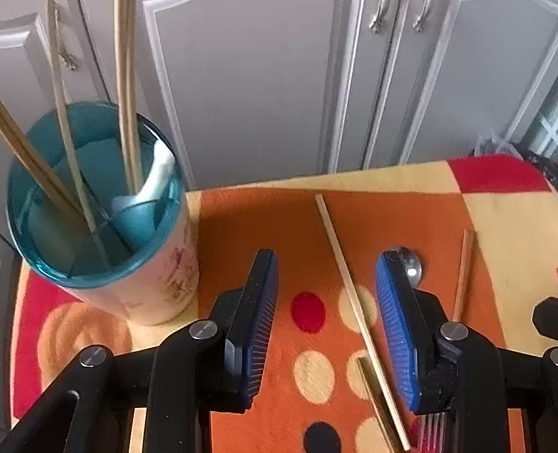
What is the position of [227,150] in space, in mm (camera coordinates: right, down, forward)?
(-93, -133, 650)

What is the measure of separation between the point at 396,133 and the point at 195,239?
50.7 cm

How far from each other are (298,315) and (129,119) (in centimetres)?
19.3

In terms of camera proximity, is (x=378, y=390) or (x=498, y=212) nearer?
(x=378, y=390)

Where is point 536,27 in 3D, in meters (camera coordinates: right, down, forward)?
(0.464, -0.350, 0.481)

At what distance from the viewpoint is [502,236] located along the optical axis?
322mm

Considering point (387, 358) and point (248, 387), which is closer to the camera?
point (248, 387)

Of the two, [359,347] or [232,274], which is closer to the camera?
[359,347]

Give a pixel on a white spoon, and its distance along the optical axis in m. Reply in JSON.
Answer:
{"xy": [153, 178], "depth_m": 0.236}

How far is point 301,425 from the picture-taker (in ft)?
0.813

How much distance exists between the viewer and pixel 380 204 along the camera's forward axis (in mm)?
345

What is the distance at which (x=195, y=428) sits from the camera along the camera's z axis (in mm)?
59

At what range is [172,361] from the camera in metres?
0.074

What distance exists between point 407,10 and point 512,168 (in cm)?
27.7

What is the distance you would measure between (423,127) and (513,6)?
0.996 ft

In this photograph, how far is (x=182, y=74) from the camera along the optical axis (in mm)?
495

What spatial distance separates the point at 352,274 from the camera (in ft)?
1.019

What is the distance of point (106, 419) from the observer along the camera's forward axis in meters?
0.064
